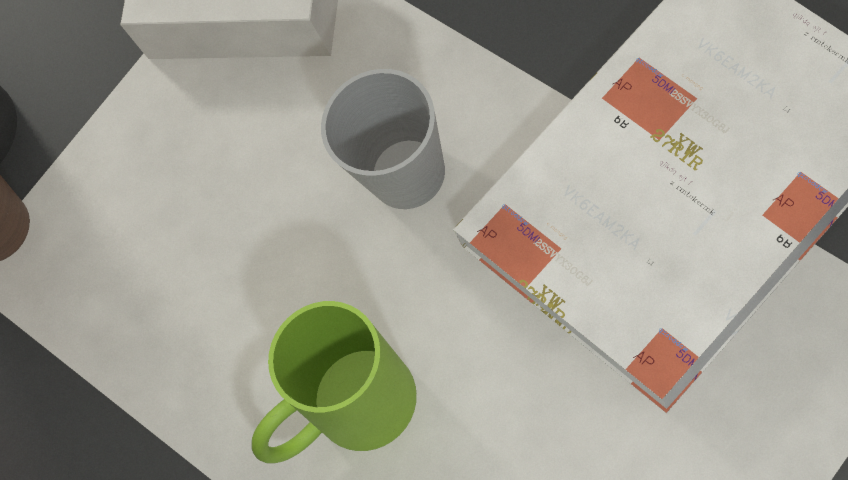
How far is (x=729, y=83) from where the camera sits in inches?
38.64

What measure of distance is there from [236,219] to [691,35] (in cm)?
31.9

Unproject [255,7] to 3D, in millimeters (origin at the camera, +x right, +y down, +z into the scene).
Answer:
(-111, -153, 1053)

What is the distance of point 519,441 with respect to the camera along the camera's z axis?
0.963m

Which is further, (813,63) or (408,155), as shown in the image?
(408,155)

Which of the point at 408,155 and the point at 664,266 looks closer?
the point at 664,266

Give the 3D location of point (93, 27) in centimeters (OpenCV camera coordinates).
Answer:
(-23.7, -15.2, 114.3)

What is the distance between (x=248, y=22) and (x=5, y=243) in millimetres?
221

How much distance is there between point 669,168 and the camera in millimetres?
970

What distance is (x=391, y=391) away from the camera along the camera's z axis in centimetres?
93.3

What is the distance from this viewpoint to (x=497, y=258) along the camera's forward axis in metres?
0.974

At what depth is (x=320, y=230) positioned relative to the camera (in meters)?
1.043

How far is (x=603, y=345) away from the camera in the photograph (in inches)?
36.98

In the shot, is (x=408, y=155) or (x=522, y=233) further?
(x=408, y=155)

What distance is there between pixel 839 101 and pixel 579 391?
9.24 inches

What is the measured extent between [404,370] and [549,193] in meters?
0.141

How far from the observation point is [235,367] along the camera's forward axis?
102.1 cm
